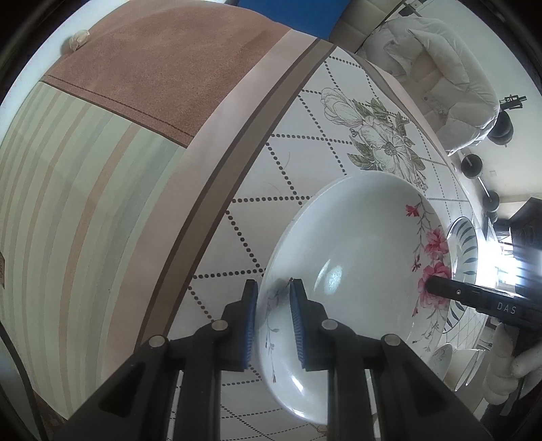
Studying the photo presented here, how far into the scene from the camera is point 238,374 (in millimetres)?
166

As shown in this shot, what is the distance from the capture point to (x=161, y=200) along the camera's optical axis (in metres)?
0.149

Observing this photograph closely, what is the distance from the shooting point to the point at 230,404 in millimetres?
163

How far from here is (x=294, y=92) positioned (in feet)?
0.580

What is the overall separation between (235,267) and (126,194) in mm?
113

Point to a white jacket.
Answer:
(447,78)

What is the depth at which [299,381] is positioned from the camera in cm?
11.6

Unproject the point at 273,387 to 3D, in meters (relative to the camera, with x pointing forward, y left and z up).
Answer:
(0.097, -0.001, -0.092)

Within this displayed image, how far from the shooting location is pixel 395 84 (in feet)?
0.686

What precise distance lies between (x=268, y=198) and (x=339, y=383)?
0.146m

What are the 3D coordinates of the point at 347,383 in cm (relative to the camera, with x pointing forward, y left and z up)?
(4.6, -2.2, -4.4)

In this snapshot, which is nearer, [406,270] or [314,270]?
[314,270]

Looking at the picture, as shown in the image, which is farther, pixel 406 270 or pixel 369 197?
pixel 406 270

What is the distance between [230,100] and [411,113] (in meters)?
0.263

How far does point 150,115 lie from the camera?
5.64 inches

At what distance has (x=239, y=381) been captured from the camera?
166 mm

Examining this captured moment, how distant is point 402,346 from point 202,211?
157 mm

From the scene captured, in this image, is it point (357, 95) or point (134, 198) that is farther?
point (357, 95)
